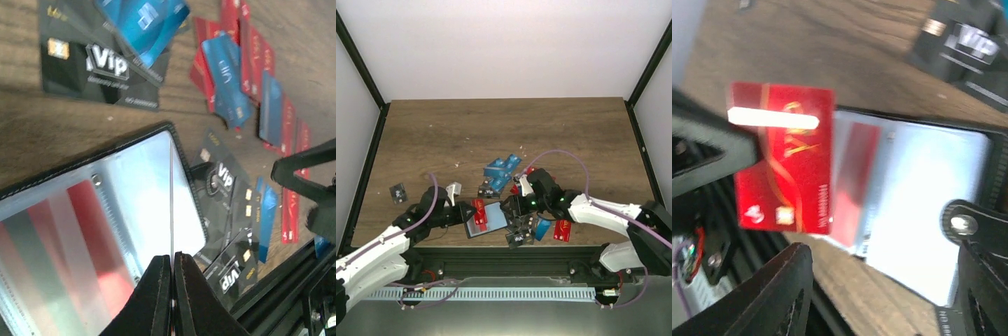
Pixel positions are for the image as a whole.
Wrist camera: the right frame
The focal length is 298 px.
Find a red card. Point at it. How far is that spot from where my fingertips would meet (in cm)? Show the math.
Where the fingertips would meet: pixel (885, 260), depth ≈ 9.5 cm
Red card: pixel (782, 160), depth ≈ 15.8 cm
Ahead = object depth − fingertip depth = 15.8 − 9.5 = 6.3 cm
Right of the fingertips ≈ -5.4 cm
Down from the fingertips ≈ -3.0 cm
Distance = √(ahead² + right² + down²) = √(6.3² + (-5.4)² + (-3.0)²) = 8.8 cm
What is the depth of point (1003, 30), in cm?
16.3
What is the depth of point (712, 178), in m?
0.155
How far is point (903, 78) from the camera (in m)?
0.206
